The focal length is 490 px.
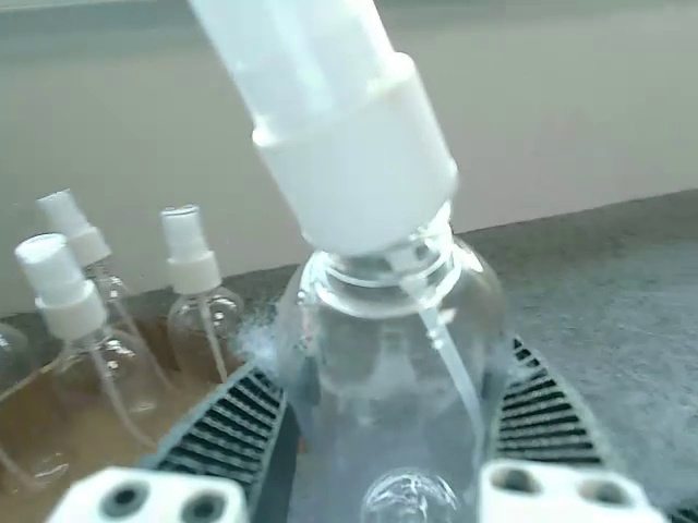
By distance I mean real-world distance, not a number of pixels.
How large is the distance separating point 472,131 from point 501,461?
44.7 centimetres

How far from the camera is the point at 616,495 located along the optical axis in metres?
0.067

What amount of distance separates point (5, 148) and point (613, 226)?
21.30 inches

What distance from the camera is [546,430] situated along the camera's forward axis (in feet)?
0.258

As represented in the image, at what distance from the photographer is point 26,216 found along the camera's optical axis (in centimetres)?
40.9

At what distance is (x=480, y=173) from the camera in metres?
0.504

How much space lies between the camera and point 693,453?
0.829 ft

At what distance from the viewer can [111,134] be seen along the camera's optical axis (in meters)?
0.399

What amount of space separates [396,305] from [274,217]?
1.278ft

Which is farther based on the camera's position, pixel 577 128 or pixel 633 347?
pixel 577 128

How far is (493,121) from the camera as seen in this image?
1.585ft

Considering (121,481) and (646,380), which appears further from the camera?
(646,380)

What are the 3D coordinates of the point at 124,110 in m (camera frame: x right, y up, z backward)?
(-0.179, 0.121, -0.394)

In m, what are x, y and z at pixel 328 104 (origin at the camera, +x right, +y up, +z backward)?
(-0.003, 0.020, -0.062)

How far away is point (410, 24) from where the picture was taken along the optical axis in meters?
0.424

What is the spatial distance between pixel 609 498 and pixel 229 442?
0.062m

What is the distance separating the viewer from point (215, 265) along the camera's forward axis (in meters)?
0.245

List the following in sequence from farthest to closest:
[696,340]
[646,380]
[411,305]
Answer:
[696,340] > [646,380] > [411,305]

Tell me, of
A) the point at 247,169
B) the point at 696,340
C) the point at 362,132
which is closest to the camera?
the point at 362,132

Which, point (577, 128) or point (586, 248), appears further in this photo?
point (577, 128)

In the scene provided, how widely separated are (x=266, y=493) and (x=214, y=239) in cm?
39.7

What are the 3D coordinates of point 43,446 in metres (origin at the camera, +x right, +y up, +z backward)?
(-0.183, -0.110, -0.294)

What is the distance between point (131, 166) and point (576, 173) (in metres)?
0.445
